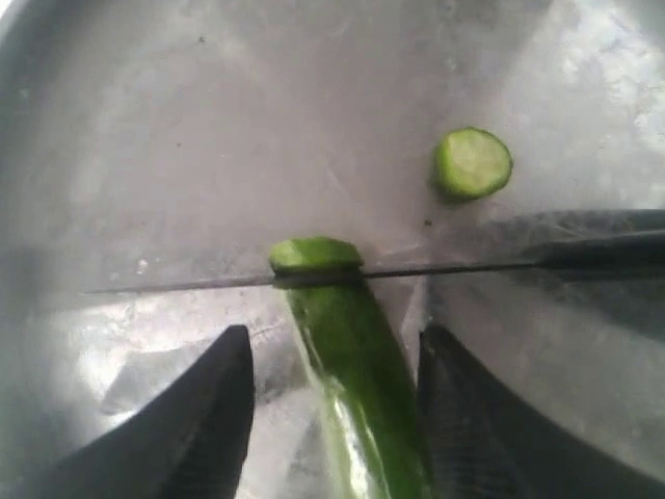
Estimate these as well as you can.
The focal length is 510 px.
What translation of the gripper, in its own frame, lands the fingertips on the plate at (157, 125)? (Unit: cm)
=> 5.2 left, then 4.7 up, then 5.0 forward
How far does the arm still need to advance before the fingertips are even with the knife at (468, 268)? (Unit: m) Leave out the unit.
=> 0.042
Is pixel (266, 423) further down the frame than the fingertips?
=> yes
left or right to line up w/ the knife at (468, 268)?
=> right
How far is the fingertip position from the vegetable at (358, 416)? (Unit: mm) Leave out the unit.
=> 12
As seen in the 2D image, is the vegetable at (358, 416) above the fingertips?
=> no
